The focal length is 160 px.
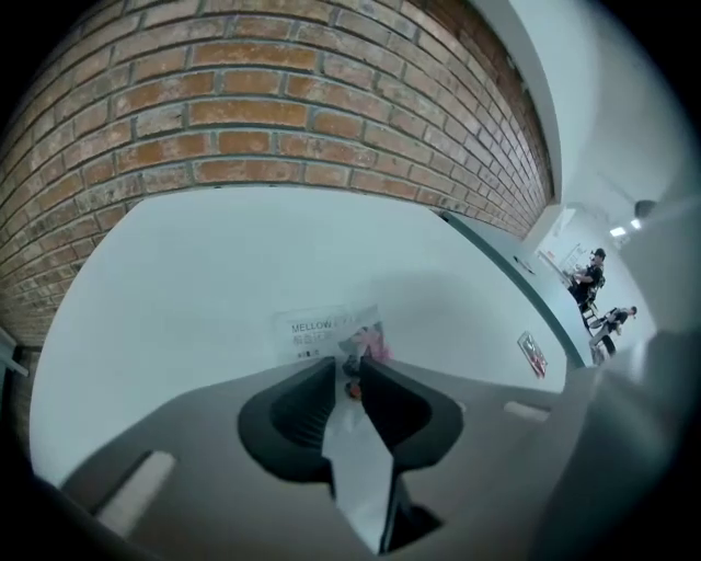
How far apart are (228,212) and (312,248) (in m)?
0.152

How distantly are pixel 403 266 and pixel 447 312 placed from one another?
7.9 centimetres

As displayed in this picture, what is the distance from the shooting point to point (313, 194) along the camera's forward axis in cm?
32.1

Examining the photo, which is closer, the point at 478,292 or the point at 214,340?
the point at 214,340

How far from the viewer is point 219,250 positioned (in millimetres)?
148

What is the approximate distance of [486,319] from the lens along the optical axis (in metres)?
0.180

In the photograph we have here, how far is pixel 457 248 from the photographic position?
32.2cm

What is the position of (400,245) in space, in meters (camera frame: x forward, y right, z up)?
(0.250, 0.080, 0.054)

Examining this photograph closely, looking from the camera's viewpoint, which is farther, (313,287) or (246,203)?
(246,203)

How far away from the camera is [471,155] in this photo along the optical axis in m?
0.412

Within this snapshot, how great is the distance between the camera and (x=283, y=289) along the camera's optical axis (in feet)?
0.449

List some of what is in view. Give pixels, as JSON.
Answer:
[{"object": "white packet", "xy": [325, 333]}, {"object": "red packet", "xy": [533, 354]}]

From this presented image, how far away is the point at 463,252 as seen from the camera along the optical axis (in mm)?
316

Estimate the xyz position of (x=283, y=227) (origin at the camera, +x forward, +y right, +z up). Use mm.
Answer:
(206, -89, 71)

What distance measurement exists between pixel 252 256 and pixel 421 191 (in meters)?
0.520

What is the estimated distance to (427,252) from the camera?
26.1cm

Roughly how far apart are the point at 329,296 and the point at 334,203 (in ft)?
0.777

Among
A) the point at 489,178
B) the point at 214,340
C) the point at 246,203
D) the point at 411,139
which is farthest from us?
the point at 489,178
